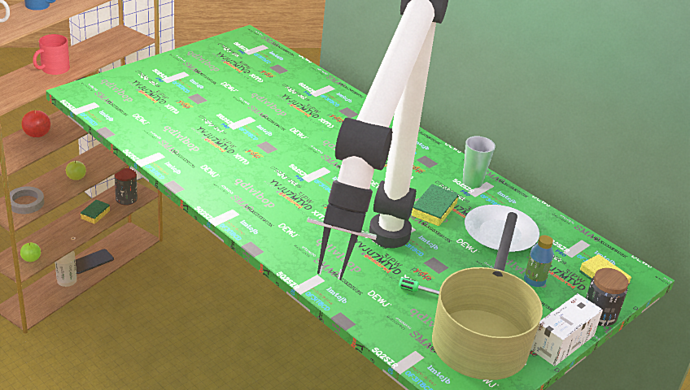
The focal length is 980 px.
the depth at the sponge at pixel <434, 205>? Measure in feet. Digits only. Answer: 7.4
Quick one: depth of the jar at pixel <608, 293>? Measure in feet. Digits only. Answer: 6.5
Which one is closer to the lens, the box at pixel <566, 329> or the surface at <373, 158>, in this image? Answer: surface at <373, 158>
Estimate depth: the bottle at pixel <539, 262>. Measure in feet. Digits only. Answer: 6.8
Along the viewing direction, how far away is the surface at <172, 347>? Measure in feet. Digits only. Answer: 10.3
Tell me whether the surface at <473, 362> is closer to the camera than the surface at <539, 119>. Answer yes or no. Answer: yes
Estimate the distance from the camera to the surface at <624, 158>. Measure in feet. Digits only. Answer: 8.4
